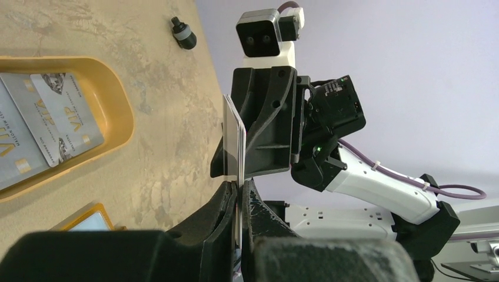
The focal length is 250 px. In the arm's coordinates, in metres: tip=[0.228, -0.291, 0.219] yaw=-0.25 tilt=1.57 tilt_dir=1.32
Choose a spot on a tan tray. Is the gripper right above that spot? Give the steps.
Tan tray: pixel (97, 79)
Where the gripper would land: (3, 236)
Error right in the image ≈ -0.025 m, after correcting for the viewing angle (in raw pixels, the point is right of the landing spot)
Error up in the image ≈ 0.173 m
Image right, in the arm's axes = (cos(yaw), sin(yaw)) = (cos(-0.25), sin(-0.25)) = (0.969, -0.247)
Image up, in the arm's axes = (-sin(yaw), cos(yaw)) = (0.247, 0.969)
Move = error right × image right + error up × image up = -0.025 × (0.969, -0.247) + 0.173 × (0.247, 0.969) = (0.019, 0.174) m
Goal = tip + move = (0.228, -0.291) + (0.019, 0.174) = (0.247, -0.117) m
Length of the move = √(0.019² + 0.174²) = 0.175 m
Lined up (within 0.02 m)? 0.175 ≥ 0.02, so no
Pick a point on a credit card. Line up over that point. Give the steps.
Credit card: pixel (57, 87)
Where the gripper would land: (3, 236)
Error right in the image ≈ -0.046 m, after correcting for the viewing angle (in raw pixels, the point is right of the landing spot)
Error up in the image ≈ 0.135 m
Image right, in the arm's axes = (cos(yaw), sin(yaw)) = (cos(-0.25), sin(-0.25)) = (0.969, -0.247)
Image up, in the arm's axes = (-sin(yaw), cos(yaw)) = (0.247, 0.969)
Move = error right × image right + error up × image up = -0.046 × (0.969, -0.247) + 0.135 × (0.247, 0.969) = (-0.011, 0.142) m
Goal = tip + move = (0.228, -0.291) + (-0.011, 0.142) = (0.217, -0.149) m
Length of the move = √((-0.011)² + 0.142²) = 0.142 m
Lined up before moving (within 0.02 m)? 0.142 ≥ 0.02, so no
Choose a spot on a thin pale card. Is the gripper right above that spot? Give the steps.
Thin pale card: pixel (26, 98)
Where the gripper would land: (3, 236)
Error right in the image ≈ -0.061 m, after correcting for the viewing angle (in raw pixels, the point is right of the landing spot)
Error up in the image ≈ 0.096 m
Image right, in the arm's axes = (cos(yaw), sin(yaw)) = (cos(-0.25), sin(-0.25)) = (0.969, -0.247)
Image up, in the arm's axes = (-sin(yaw), cos(yaw)) = (0.247, 0.969)
Move = error right × image right + error up × image up = -0.061 × (0.969, -0.247) + 0.096 × (0.247, 0.969) = (-0.035, 0.108) m
Goal = tip + move = (0.228, -0.291) + (-0.035, 0.108) = (0.193, -0.183) m
Length of the move = √((-0.035)² + 0.108²) = 0.114 m
Lined up (within 0.02 m)? 0.114 ≥ 0.02, so no
